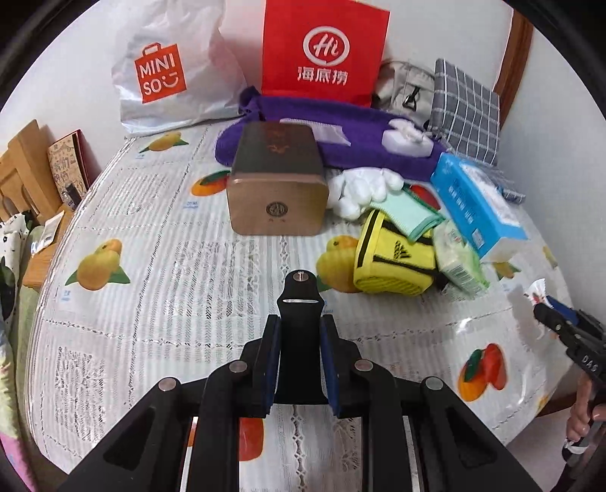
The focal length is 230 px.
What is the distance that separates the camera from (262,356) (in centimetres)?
8.4

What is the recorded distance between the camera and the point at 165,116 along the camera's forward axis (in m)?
0.298

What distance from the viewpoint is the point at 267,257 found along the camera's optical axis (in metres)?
0.201

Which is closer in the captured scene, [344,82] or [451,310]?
[451,310]

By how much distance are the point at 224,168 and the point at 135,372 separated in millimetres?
247

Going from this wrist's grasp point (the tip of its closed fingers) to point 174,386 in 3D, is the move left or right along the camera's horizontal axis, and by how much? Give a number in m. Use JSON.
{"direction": "left", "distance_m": 0.043}

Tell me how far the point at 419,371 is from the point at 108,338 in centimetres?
25.5

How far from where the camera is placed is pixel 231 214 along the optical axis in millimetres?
188

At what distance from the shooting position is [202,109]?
31.1 cm

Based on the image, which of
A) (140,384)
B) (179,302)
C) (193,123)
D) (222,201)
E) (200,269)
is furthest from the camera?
(193,123)

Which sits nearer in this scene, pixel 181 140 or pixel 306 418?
pixel 306 418

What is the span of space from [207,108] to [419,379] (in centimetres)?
46.9

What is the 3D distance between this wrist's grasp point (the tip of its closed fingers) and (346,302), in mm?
65

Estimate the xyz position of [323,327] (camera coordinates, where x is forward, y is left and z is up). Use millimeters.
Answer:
(106, -11, -30)

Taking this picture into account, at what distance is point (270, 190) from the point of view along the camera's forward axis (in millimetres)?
172

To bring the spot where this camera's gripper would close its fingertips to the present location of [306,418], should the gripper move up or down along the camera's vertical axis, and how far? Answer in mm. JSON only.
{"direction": "down", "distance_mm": 69}

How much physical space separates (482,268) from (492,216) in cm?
6.7

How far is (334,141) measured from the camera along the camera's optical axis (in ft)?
1.023

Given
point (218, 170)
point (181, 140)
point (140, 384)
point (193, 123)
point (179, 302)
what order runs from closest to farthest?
1. point (140, 384)
2. point (179, 302)
3. point (218, 170)
4. point (181, 140)
5. point (193, 123)

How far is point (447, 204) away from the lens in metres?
0.277

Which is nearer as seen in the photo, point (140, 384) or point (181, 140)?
point (140, 384)

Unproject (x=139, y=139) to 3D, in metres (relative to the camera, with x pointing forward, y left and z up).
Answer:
(0.317, 0.302, 0.235)

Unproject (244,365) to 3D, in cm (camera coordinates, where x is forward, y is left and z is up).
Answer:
(7.7, 2.0, -3.7)

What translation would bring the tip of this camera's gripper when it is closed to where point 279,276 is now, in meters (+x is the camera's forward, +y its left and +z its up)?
(0.061, 0.016, 0.024)

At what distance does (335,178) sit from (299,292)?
0.177 meters

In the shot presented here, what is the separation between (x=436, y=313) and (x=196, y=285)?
21.2cm

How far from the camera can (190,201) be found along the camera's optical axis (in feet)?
0.761
